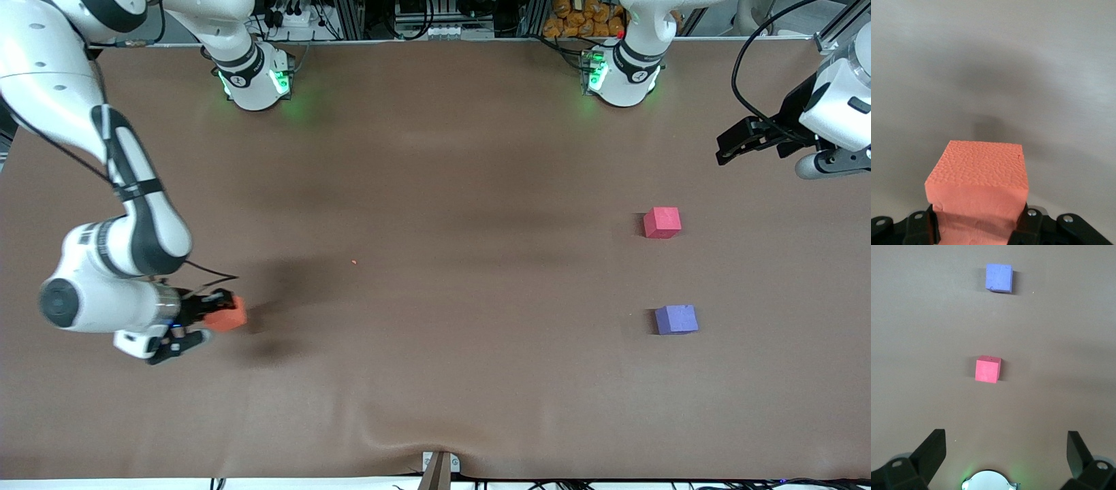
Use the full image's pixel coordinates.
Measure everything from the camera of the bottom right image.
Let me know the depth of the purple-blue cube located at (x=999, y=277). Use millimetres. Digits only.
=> 504
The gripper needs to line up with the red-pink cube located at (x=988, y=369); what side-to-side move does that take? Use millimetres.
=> 76 to the left
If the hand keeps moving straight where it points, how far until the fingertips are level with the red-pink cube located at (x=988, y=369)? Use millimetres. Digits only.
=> 402
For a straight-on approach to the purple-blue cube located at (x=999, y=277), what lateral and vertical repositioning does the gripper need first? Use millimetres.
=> 39 to the left / 244 up
